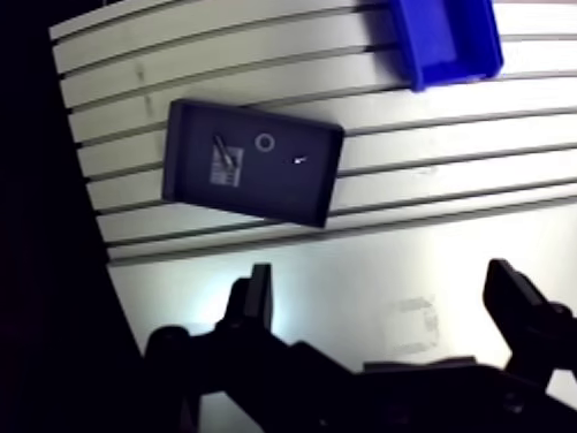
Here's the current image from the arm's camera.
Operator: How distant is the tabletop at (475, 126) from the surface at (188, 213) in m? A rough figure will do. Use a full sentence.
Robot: As the crow flies, the surface at (188, 213) to the tabletop at (475, 126) is 0.39 m.
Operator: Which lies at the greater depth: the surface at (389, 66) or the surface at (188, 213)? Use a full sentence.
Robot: Of the surface at (389, 66) and the surface at (188, 213), the camera is farther from the surface at (188, 213).
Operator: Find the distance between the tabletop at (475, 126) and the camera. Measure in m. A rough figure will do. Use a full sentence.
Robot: The tabletop at (475, 126) is at a depth of 0.51 m.
